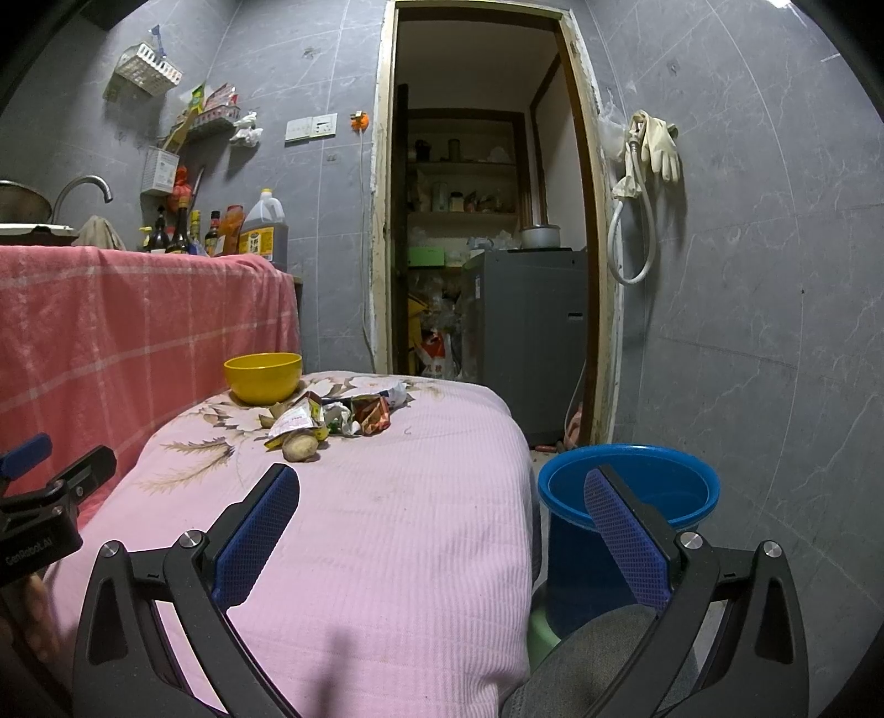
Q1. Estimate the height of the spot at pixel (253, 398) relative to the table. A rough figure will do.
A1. 0 inches.

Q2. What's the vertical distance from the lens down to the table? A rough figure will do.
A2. 6 inches.

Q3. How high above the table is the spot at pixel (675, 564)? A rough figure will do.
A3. 4 inches.

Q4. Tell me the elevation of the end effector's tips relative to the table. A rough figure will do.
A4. 4 inches.

